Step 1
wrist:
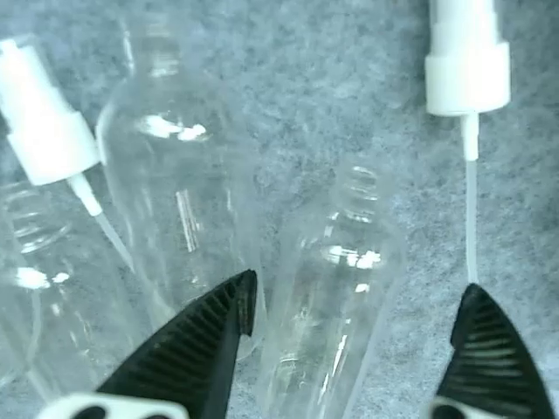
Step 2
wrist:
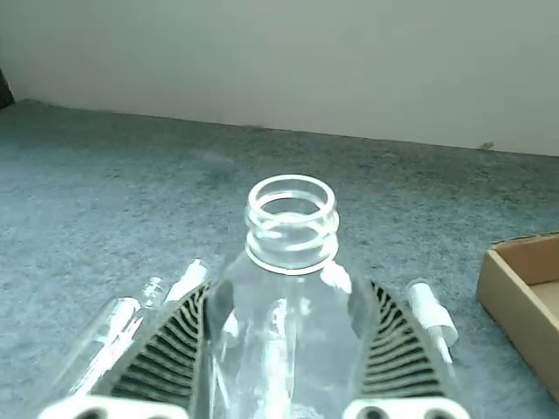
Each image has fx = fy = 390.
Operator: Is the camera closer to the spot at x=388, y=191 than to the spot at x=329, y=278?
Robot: No.
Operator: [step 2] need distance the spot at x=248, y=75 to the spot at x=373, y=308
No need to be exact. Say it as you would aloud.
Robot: Forty-three centimetres.
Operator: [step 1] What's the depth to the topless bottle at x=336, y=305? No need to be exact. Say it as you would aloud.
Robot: Seventeen centimetres.
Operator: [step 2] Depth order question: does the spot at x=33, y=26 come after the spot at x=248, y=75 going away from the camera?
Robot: Yes.
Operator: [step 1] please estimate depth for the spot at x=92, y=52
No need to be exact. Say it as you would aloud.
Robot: Twelve centimetres.
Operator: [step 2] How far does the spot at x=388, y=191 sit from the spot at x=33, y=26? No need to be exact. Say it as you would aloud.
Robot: Fifty-seven centimetres.
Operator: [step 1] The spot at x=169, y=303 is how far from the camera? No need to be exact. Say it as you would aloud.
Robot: Seventeen centimetres.
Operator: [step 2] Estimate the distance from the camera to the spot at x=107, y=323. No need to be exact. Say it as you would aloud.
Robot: Twenty-three centimetres.
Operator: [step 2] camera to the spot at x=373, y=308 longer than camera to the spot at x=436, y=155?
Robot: No.
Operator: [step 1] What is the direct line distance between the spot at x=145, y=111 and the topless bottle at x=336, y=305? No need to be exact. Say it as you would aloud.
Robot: Eleven centimetres.
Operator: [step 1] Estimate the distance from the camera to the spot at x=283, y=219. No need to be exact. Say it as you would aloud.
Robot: Fifteen centimetres.
